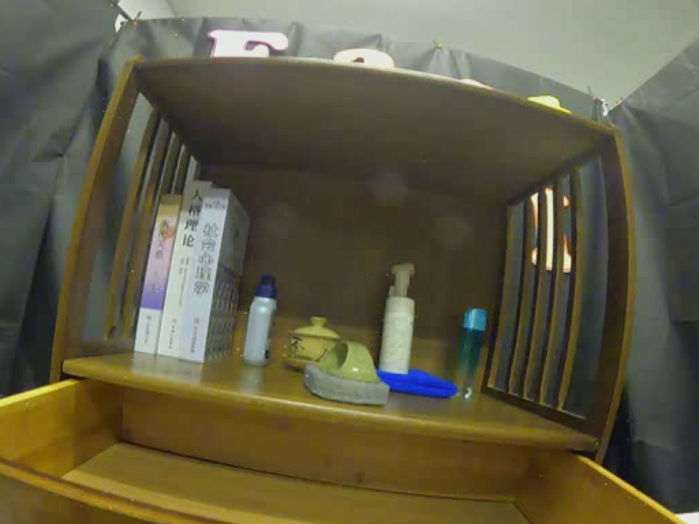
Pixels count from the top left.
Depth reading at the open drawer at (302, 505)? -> The depth is 35.2 centimeters.
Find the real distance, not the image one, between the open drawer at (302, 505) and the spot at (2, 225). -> I'd say 94.1 centimeters.
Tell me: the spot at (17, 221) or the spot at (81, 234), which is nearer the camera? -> The spot at (81, 234) is nearer.
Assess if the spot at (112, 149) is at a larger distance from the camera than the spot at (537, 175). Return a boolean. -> false
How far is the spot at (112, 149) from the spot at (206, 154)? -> About 30.6 centimeters apart.
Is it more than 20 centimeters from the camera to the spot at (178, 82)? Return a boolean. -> true
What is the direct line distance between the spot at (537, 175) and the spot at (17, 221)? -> It's about 104.5 centimeters.
